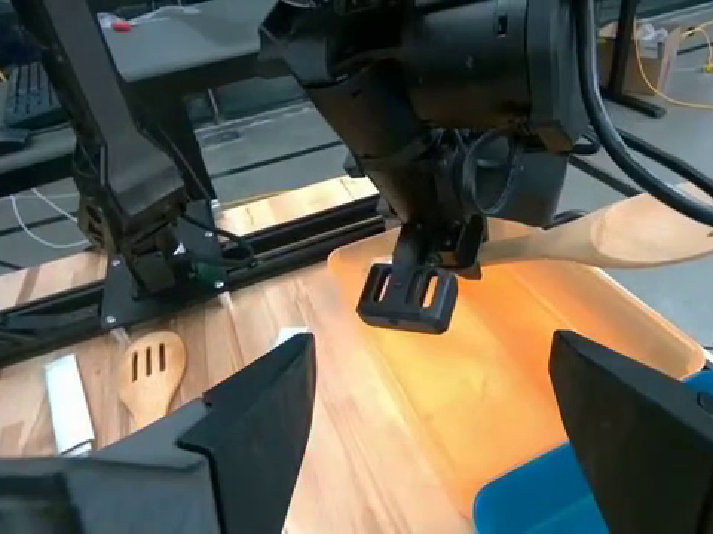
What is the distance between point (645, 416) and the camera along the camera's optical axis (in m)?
0.070

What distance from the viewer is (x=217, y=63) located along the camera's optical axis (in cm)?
85.5

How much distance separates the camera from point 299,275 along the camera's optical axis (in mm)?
539

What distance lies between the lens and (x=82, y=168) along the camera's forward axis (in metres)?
0.437

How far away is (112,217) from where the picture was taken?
17.46 inches

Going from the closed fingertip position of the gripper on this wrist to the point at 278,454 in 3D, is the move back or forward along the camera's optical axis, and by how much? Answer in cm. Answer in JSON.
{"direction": "back", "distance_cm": 2.7}

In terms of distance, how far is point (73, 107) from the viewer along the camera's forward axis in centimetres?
39.9

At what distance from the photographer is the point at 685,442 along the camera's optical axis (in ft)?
0.201

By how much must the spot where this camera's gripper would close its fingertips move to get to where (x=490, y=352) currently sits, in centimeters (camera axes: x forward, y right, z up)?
(29.9, 9.7, -5.5)

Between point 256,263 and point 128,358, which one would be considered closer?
point 128,358

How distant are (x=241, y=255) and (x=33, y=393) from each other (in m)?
0.231

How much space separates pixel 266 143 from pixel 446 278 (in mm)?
2968

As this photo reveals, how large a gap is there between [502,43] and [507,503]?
23.7 centimetres

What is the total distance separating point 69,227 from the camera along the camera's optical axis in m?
2.524

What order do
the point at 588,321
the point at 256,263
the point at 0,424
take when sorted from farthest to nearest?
1. the point at 256,263
2. the point at 0,424
3. the point at 588,321

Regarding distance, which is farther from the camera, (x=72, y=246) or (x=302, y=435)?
(x=72, y=246)

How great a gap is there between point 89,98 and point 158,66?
0.513 meters

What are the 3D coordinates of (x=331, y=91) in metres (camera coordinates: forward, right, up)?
(0.215, -0.010, 0.078)

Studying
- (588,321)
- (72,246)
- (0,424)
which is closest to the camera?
(588,321)

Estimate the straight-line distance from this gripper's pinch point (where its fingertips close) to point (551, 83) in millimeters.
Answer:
118

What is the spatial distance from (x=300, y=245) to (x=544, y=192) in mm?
357

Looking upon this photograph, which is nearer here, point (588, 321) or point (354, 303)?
point (588, 321)

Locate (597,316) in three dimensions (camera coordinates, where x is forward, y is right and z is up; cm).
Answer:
(38.2, 20.0, -4.1)

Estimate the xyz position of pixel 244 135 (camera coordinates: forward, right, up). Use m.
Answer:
(3.227, -0.728, 0.865)

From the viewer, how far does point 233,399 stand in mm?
74

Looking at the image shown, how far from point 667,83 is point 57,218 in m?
3.588

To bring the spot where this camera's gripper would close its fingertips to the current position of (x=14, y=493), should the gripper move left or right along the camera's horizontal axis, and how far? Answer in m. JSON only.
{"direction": "left", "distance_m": 0.045}
